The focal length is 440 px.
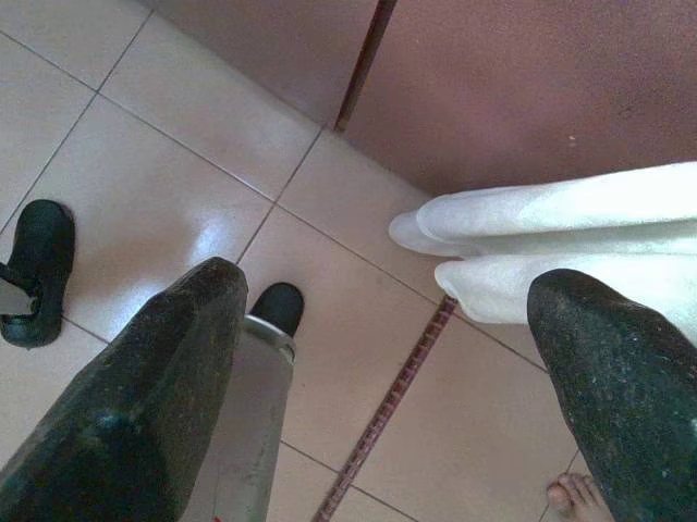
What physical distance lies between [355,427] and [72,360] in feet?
1.371

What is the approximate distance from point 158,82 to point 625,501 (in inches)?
27.33

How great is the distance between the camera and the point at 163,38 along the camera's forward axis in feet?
2.027

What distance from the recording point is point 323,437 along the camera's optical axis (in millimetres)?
654

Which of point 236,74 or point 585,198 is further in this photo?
point 236,74

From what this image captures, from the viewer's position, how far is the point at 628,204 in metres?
0.198

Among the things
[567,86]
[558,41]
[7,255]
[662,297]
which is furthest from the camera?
[7,255]

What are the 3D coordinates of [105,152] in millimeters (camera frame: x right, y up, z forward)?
(-345, 143, 613)

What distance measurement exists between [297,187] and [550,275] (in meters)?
0.571

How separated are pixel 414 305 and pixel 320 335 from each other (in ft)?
0.488

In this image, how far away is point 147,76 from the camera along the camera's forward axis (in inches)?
24.27

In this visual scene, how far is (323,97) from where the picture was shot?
52.5 centimetres

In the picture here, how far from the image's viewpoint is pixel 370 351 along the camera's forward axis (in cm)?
66.0

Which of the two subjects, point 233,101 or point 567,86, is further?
point 233,101

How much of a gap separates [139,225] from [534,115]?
52.9cm

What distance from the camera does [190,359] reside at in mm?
68

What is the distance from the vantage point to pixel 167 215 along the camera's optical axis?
2.045 ft

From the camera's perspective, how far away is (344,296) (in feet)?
2.145

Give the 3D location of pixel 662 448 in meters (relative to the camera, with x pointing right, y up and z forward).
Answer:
(0.044, -0.027, 0.061)

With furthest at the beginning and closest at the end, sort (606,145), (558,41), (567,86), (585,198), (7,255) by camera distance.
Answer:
(7,255)
(606,145)
(567,86)
(558,41)
(585,198)

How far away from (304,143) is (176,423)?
2.003ft

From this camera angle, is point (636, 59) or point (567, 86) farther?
point (567, 86)

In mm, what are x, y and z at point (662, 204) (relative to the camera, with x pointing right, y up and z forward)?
(131, 21, 182)
